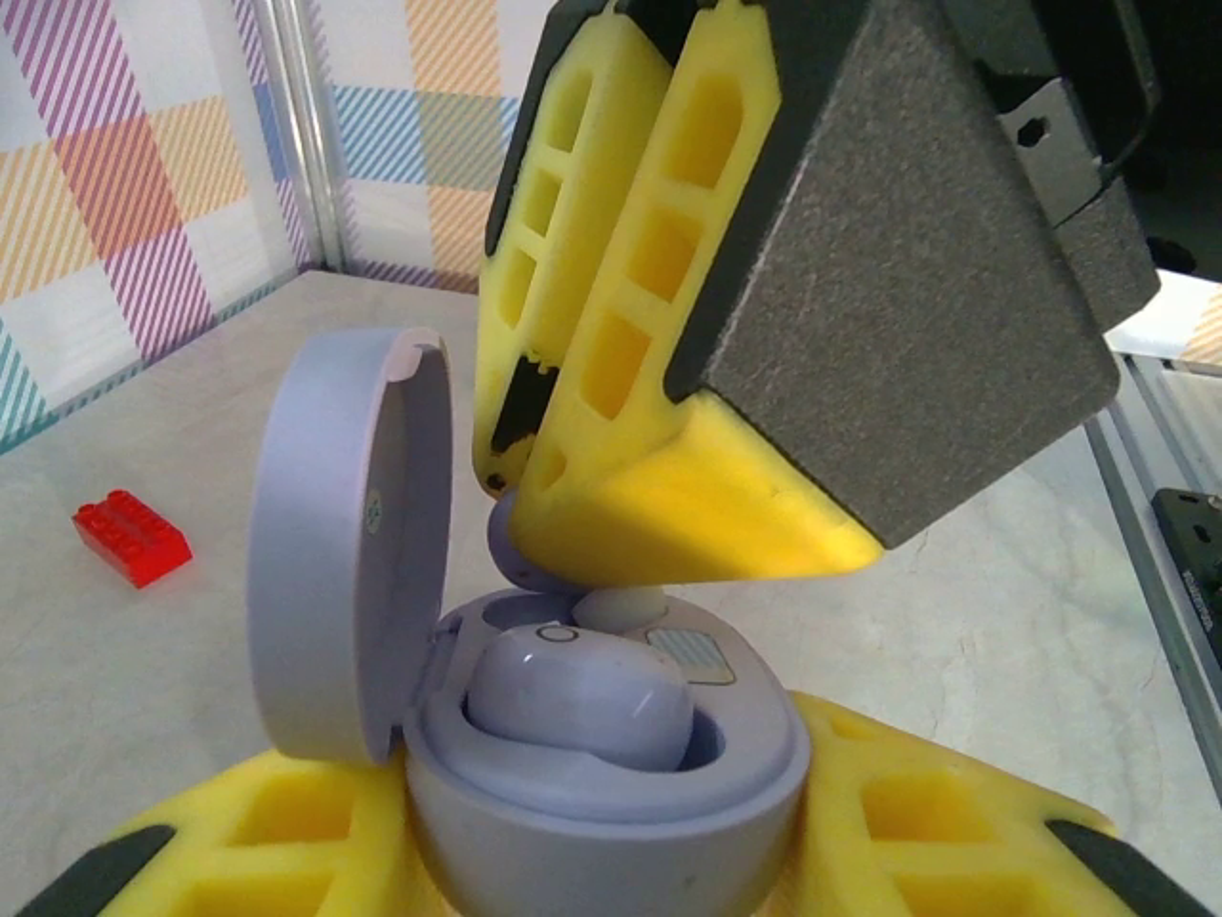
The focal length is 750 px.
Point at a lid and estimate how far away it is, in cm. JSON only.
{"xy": [350, 524], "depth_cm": 5.1}
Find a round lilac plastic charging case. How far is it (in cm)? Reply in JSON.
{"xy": [531, 830], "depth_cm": 5.5}
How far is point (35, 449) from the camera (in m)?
0.504
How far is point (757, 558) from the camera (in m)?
0.080
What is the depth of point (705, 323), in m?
0.061
